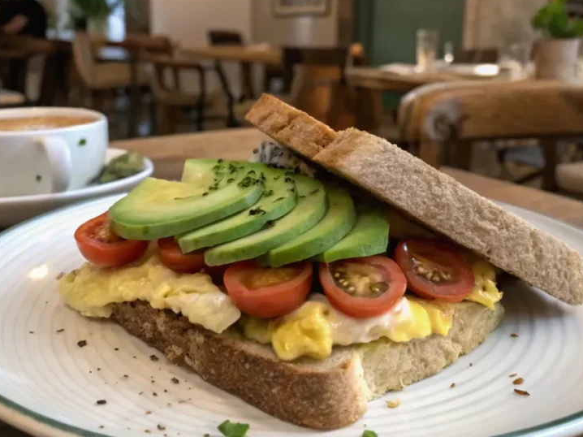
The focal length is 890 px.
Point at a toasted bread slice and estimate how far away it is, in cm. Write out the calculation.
Position in the image: (308, 378)
Endpoints: (112, 314), (477, 344)
Span in the image = sqrt((477 - 112)^2 + (344 - 314)^2) = 366 px
Physical span ≈ 11.6 cm
Distance = focal length * physical span / span in the image = 890 * 11.6 / 366 = 28.2 cm
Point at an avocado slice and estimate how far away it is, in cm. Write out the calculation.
Position in the image: (187, 200)
Endpoints: (112, 222), (260, 176)
Span in the image = sqrt((260 - 112)^2 + (222 - 176)^2) = 155 px
Physical span ≈ 5.6 cm
Distance = focal length * physical span / span in the image = 890 * 5.6 / 155 = 32.2 cm
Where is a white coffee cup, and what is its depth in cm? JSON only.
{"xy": [26, 151], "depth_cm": 42.5}
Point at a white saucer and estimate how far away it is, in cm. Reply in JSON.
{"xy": [1, 205], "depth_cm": 40.4}
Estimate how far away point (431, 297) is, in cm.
30.3
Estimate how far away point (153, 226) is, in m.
0.303
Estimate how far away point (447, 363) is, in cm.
29.3
